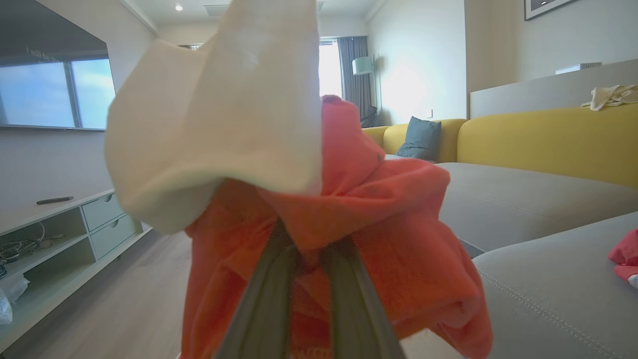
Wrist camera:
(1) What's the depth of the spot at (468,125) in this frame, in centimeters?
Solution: About 165.6 centimeters
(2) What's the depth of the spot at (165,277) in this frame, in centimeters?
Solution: About 123.4 centimeters
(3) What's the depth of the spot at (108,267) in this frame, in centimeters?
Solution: About 140.8 centimeters
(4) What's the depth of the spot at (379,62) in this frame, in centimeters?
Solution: About 326.7 centimeters
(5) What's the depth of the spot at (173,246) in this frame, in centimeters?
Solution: About 160.7 centimeters
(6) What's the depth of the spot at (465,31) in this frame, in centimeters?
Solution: About 188.1 centimeters
